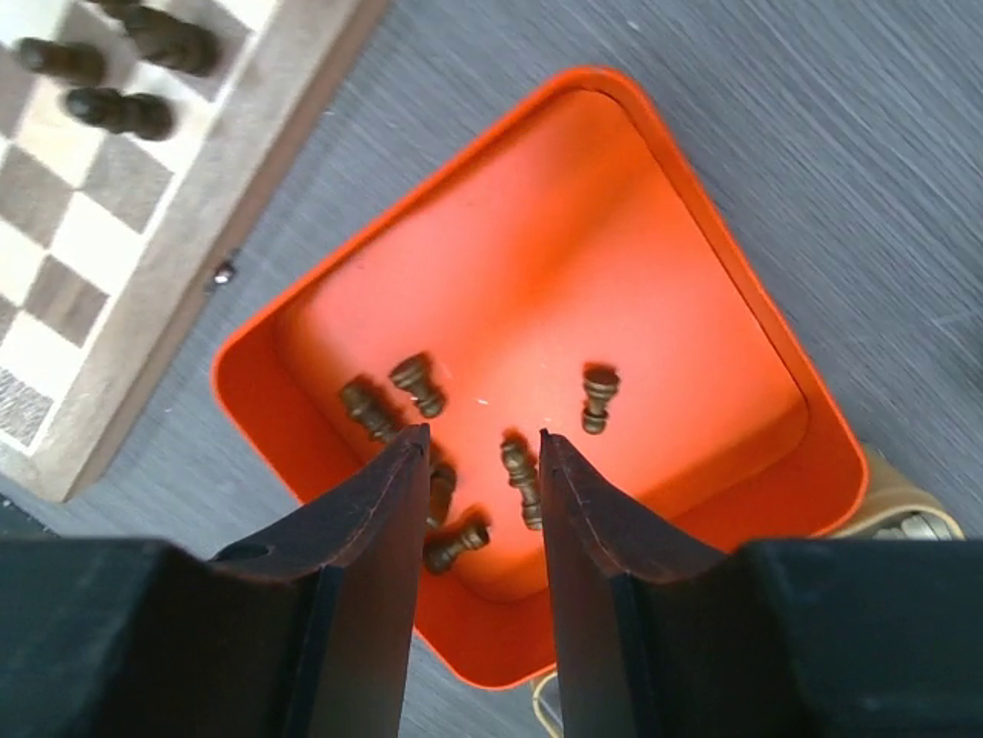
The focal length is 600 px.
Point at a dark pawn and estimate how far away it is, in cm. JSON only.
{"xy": [145, 116], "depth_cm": 21.3}
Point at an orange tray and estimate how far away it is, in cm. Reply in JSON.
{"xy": [569, 245], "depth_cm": 24.8}
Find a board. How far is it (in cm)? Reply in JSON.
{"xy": [120, 226], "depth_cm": 24.0}
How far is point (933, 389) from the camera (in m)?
0.255
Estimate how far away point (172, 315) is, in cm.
25.1
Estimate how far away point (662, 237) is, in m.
0.244
